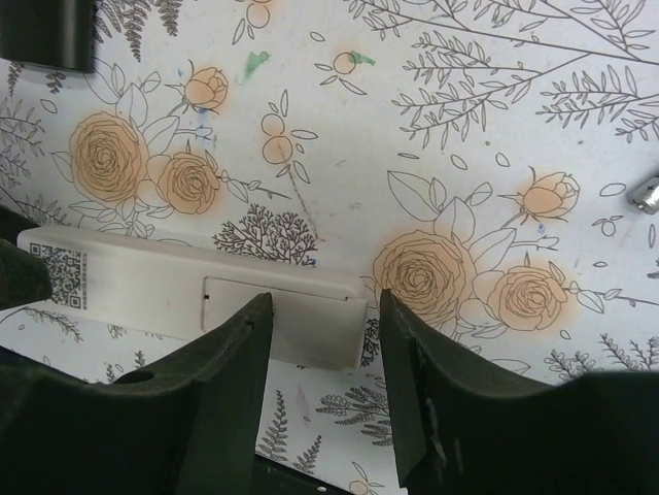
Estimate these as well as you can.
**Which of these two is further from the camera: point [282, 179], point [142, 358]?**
point [142, 358]

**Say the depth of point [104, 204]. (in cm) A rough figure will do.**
18

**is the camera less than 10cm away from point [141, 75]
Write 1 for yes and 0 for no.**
0

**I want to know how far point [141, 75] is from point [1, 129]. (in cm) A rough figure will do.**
8

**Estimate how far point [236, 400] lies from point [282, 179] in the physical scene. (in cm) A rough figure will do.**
10

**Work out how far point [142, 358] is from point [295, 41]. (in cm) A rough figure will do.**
16

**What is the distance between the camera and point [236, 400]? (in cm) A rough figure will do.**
9

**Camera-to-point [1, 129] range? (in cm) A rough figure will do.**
19

